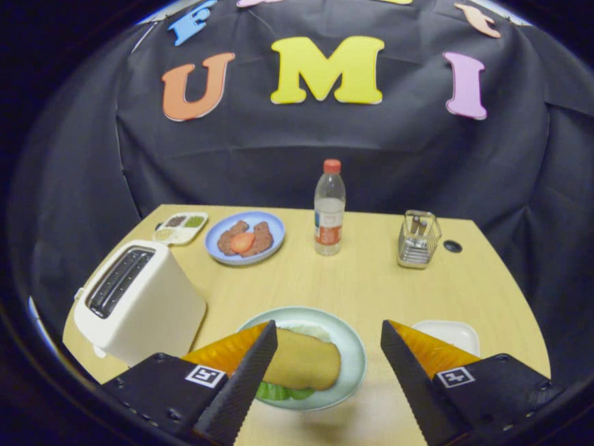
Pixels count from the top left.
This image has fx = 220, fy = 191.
estimated 3D distance, the small condiment dish at pixel (180,227) to the blue plate at pixel (244,237) (inches) ... 9.1
depth to the blue plate at pixel (244,237) (inches) ... 20.3
depth difference (the small condiment dish at pixel (180,227) farther than the pale green plate at pixel (353,362)) (inches) ... 13.1
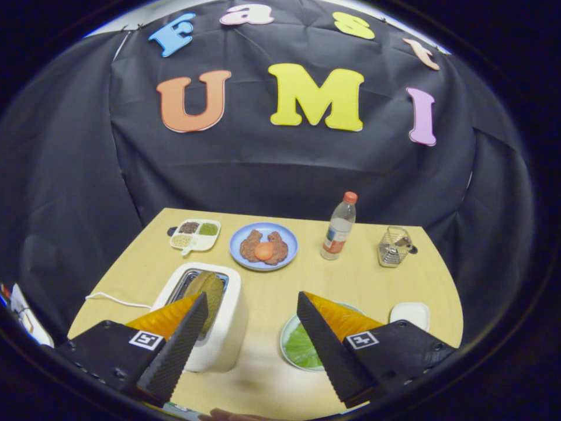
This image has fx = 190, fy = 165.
estimated 3D distance, the wooden table at pixel (372,280) to the orange-capped bottle at pixel (339,229) (inches) ... 8.3
depth to the white toaster at pixel (229,333) (inches) ... 7.8
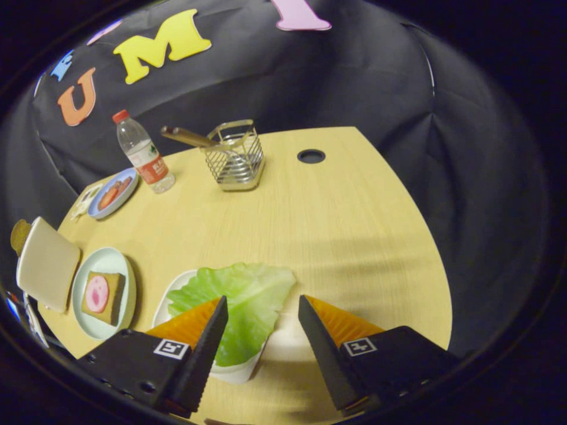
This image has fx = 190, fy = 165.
estimated 3D distance, point (237,133) to the pale wood-grain table at pixel (352,236) (inches) ... 21.2
depth to the crinkled green lettuce leaf at pixel (245,295) (inches) ... 7.0
